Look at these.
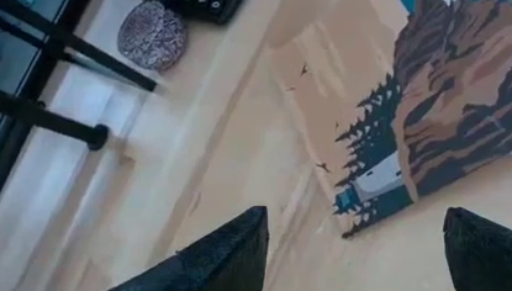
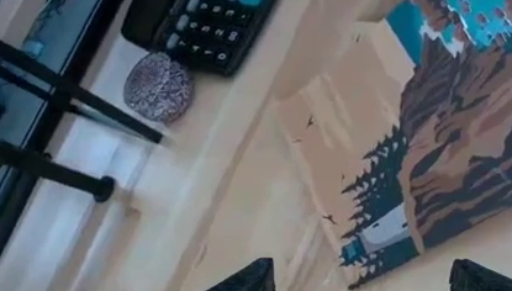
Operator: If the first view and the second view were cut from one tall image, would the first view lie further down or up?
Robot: down
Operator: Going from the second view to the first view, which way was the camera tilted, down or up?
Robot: down
